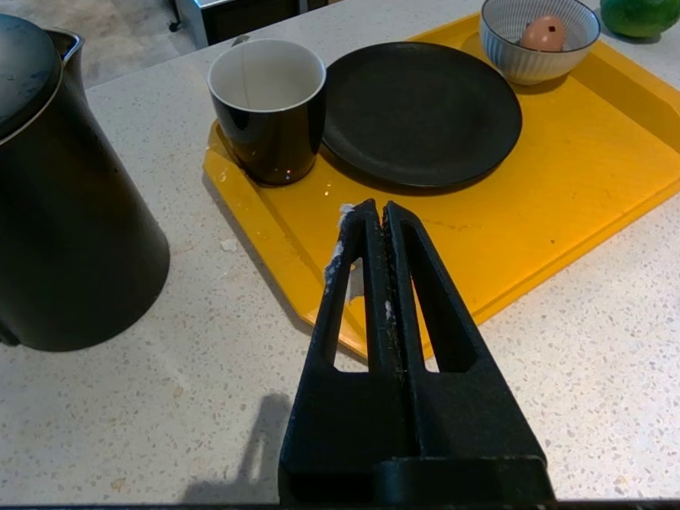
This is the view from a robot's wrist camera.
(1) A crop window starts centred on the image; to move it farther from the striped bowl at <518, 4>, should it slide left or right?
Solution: Left
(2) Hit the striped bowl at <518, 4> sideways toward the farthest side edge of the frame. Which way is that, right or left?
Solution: Left
